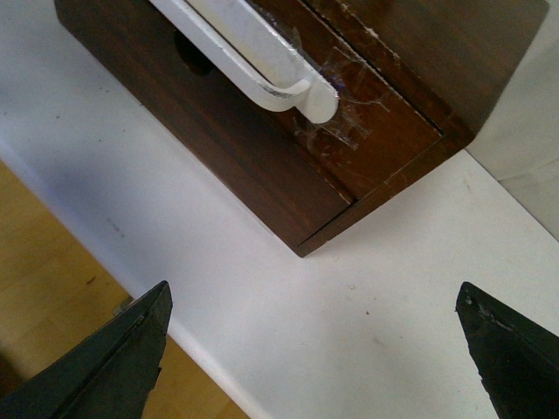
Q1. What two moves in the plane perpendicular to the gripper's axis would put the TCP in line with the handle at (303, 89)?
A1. In the end effector's frame, pointing the fingers straight at the handle at (303, 89) calls for a shift of 0.6 centimetres right and 3.0 centimetres up.

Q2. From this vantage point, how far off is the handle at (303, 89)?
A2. The camera is separated from the handle at (303, 89) by 20.6 centimetres.

